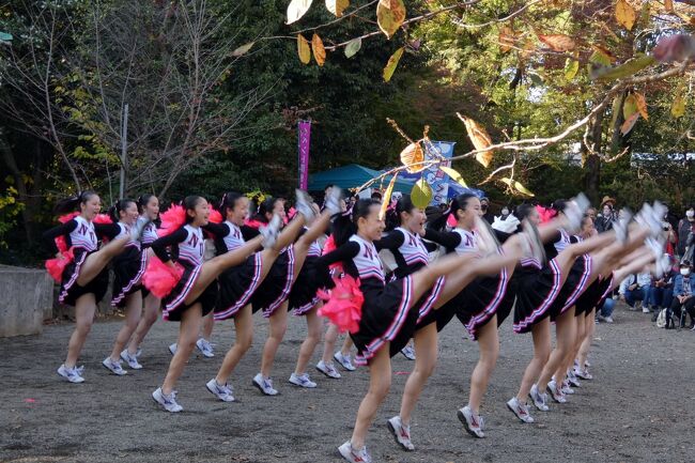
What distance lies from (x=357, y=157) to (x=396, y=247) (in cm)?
1709

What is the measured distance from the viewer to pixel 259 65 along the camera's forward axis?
1912 centimetres

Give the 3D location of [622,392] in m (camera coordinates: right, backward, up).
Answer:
(2.69, -9.30, -1.58)

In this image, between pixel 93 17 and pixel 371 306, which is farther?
pixel 93 17

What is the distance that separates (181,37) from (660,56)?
13598 millimetres

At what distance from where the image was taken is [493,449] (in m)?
6.63

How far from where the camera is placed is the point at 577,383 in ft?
31.7

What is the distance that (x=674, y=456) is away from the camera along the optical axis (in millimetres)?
6641

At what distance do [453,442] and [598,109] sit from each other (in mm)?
3443

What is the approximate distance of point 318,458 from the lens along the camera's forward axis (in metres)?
6.13

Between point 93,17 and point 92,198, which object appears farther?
point 93,17

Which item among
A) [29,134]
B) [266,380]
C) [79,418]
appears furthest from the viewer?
[29,134]

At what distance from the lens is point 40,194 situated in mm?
18125

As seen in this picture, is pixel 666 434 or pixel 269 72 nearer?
pixel 666 434

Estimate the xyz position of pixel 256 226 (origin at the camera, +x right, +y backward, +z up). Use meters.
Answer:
(-0.90, -9.35, 0.05)

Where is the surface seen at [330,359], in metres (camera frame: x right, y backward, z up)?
(-0.17, -9.66, -1.30)

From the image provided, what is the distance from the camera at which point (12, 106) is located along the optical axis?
15.4 metres

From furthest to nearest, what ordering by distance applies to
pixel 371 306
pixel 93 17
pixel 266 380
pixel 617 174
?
pixel 617 174
pixel 93 17
pixel 266 380
pixel 371 306

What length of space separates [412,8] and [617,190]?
11.0 m

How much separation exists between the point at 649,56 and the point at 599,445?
188 inches

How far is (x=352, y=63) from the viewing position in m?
20.7

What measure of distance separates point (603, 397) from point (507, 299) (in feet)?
6.29

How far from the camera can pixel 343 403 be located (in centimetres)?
823
